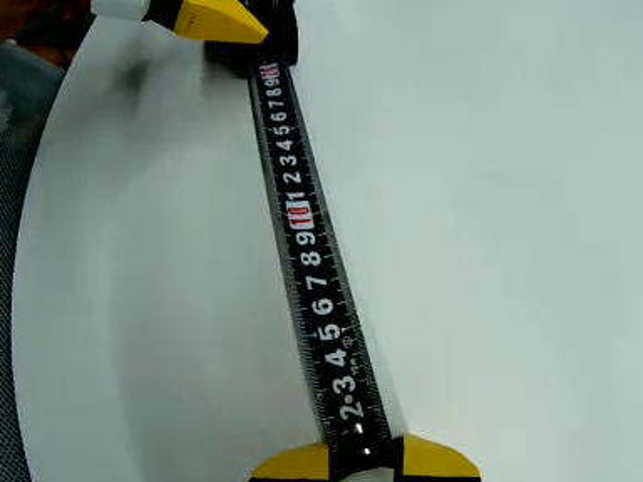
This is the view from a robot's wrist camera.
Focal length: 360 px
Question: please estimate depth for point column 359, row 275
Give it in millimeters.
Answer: Its depth is about 146 millimeters.

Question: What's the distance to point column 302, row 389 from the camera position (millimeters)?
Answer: The depth is 131 millimeters.

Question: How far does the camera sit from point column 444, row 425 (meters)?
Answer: About 0.118 meters.

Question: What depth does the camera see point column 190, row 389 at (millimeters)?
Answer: Its depth is about 136 millimeters.

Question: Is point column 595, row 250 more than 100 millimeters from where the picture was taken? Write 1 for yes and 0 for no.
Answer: 1

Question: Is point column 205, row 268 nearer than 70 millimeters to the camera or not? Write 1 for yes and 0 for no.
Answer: 0

